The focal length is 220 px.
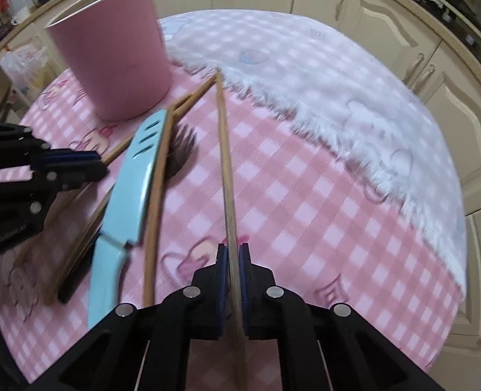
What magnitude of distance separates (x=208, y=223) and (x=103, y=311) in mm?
92

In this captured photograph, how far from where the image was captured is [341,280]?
122mm

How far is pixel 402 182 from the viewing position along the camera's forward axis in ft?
0.462

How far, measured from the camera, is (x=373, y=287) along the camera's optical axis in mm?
119

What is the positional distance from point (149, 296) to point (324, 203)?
0.420 feet

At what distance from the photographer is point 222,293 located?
0.081 m

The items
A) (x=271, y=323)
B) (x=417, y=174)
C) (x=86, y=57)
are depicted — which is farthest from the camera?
(x=417, y=174)

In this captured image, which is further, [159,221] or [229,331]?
[159,221]

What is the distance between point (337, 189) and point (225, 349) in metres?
0.129

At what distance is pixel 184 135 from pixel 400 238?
0.588ft

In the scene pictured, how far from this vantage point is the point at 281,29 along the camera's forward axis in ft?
0.698

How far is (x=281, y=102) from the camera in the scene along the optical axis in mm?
161

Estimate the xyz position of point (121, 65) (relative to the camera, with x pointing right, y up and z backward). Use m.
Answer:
(-0.082, 0.091, -0.114)

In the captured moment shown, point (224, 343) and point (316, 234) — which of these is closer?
point (224, 343)

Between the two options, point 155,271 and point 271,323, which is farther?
point 155,271

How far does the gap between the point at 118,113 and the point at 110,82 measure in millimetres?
35

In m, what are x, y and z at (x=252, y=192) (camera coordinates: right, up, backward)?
(0.008, 0.002, -0.141)

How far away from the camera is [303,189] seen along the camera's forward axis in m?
0.142

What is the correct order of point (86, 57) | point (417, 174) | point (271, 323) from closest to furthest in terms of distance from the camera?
point (271, 323) < point (86, 57) < point (417, 174)

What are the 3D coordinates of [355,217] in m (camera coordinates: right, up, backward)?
(0.080, -0.015, -0.136)

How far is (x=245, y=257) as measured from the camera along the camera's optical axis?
0.105 m

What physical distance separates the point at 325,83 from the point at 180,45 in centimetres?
16.1

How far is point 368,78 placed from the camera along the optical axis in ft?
0.608
